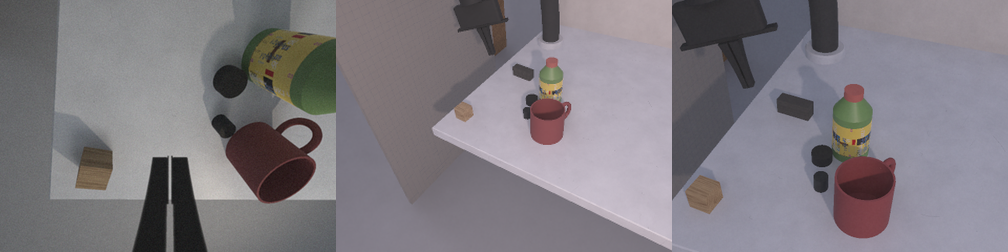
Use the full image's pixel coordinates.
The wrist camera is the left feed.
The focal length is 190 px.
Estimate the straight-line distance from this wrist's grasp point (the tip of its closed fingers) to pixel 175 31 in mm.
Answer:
149

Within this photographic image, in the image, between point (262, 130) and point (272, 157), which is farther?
point (262, 130)

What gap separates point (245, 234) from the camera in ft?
6.295

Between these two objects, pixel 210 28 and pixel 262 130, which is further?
pixel 262 130

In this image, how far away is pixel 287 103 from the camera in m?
0.279

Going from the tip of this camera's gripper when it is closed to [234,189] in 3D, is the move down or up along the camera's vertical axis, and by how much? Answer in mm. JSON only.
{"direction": "down", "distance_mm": 98}

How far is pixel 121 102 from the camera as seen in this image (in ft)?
0.708

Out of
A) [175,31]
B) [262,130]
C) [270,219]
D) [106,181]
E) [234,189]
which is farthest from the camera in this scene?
[270,219]

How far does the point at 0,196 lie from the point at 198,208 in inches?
48.18

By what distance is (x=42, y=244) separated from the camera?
4.106 ft

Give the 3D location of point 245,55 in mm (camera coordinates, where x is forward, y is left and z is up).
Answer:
(219, -87, 80)

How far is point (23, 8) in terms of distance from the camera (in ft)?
2.060

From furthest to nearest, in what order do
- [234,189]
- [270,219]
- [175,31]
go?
[270,219], [234,189], [175,31]

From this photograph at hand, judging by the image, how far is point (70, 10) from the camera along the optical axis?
16.2cm

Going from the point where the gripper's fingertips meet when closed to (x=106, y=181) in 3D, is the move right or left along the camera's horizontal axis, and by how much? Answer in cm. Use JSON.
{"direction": "left", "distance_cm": 7.3}

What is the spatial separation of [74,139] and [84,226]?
129.7cm

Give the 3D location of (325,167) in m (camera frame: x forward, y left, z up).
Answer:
(0.399, -0.324, -0.085)

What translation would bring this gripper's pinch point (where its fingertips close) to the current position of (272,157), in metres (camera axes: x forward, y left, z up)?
(0.135, -0.122, -0.017)

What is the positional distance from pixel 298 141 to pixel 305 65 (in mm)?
226

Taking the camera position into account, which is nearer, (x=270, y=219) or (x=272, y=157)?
(x=272, y=157)

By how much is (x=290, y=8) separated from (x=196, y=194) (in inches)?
11.43

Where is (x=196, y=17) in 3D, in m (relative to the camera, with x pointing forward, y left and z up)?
(0.189, -0.028, 0.106)

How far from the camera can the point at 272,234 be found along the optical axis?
6.855 feet

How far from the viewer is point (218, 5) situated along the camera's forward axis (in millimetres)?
189

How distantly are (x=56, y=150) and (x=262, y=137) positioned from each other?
25.7cm

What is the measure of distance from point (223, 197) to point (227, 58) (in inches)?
10.27

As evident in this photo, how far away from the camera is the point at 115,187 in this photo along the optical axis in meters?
0.282
